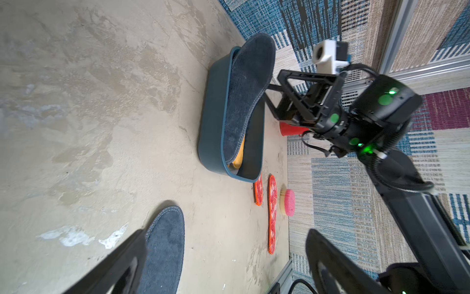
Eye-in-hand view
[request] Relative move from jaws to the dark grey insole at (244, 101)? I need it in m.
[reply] To get to the dark grey insole at (244, 101): 0.033 m to the right, 0.010 m up and 0.257 m forward.
